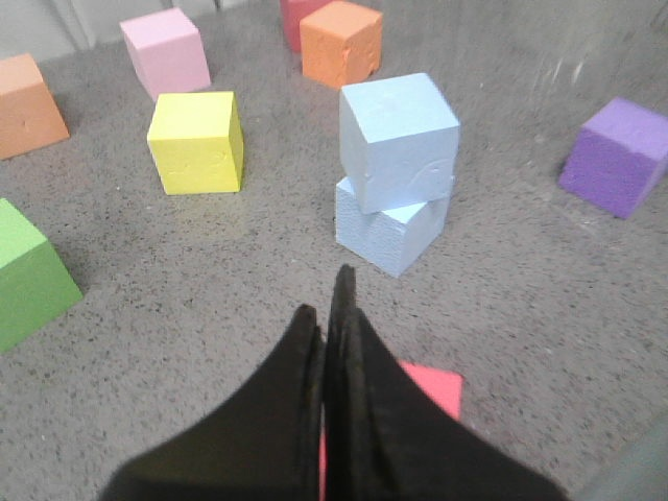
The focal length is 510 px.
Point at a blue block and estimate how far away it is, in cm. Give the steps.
Position in the image: (398, 122)
Opposite edges: (389, 78), (410, 203)
Apparent size = sqrt((410 - 389)^2 + (203 - 78)^2) = 127 px
True size ≈ 8.2 cm
Distance from the camera = focal length * true size / apparent size = 510 * 8.2 / 127 = 32.9 cm
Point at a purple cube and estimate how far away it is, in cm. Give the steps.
Position in the image: (618, 161)
Opposite edges: (599, 205), (641, 107)
Apparent size = sqrt((641 - 599)^2 + (205 - 107)^2) = 107 px
True size ≈ 8.3 cm
Distance from the camera = focal length * true size / apparent size = 510 * 8.3 / 107 = 39.6 cm
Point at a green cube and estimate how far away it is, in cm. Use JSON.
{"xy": [38, 289], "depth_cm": 33.2}
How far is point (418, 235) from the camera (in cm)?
36.2
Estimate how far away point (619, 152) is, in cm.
38.2
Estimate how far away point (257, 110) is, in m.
0.521
